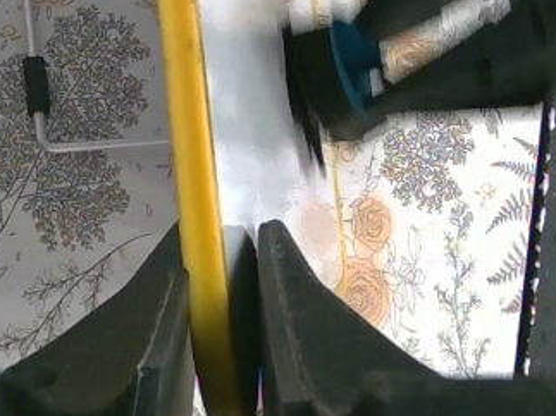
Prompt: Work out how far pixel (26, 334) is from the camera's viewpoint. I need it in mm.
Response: about 322 mm

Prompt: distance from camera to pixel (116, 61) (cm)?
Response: about 35.7 cm

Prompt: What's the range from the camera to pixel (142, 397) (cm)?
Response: about 6.7 cm

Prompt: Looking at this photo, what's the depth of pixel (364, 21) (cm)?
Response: about 24.6 cm

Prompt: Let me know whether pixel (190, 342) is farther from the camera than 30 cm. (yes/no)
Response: no

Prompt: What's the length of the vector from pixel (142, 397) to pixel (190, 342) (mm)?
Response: about 40 mm

